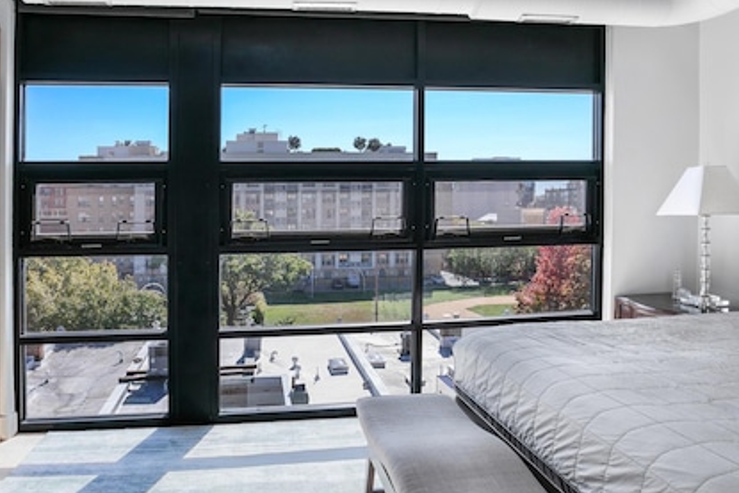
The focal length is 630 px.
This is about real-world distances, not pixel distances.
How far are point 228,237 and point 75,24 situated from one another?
160cm

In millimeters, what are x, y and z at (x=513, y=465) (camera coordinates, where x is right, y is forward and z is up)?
(496, 2201, -751)

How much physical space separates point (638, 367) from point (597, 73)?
2.67m

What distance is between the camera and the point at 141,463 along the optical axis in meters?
3.46

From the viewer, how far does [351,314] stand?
435 centimetres

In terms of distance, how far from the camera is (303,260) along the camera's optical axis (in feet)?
13.9

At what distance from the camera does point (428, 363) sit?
175 inches

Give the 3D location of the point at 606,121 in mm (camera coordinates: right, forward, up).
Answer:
(1678, 4470, 885)

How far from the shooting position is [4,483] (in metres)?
3.22

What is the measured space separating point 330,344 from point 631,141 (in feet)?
8.28

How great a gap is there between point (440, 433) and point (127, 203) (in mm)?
2574

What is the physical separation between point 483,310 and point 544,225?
0.75 metres

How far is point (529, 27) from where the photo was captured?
430 centimetres

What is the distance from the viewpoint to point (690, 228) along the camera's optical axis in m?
4.55

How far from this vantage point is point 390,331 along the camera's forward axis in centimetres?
439

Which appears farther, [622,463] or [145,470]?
[145,470]

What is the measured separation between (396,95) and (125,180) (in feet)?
6.02

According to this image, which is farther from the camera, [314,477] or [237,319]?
[237,319]

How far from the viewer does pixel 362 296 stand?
14.3 ft

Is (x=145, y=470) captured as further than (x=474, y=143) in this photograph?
No

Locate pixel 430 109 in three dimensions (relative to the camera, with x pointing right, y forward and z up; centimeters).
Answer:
(41, 428, 93)

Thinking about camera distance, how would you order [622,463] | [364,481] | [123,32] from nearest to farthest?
[622,463] < [364,481] < [123,32]

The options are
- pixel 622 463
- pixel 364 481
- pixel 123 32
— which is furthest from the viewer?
pixel 123 32
